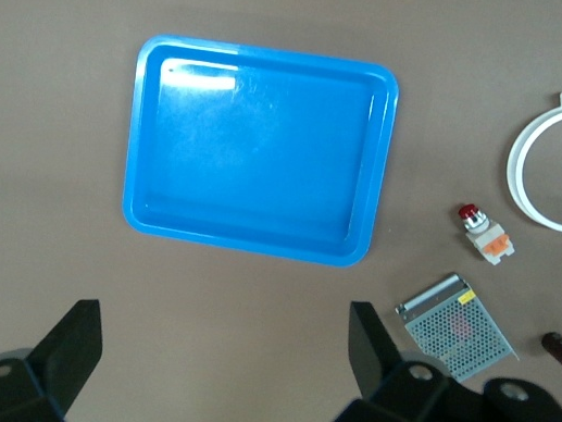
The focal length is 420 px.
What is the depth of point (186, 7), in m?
0.554
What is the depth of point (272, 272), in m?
0.596
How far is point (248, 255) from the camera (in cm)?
59.6
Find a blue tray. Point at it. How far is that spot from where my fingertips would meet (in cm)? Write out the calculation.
Where the fingertips would meet: pixel (224, 324), depth ≈ 16.4 cm
Blue tray: pixel (259, 79), depth ≈ 55.9 cm
Ahead = object depth - fingertip depth = 55.9 - 16.4 = 39.5 cm
Right of the fingertips ≈ 2.1 cm
Down from the fingertips ≈ -17.6 cm
Straight-line distance = √(ahead² + right² + down²) = √(39.5² + 2.1² + (-17.6)²) = 43.3 cm
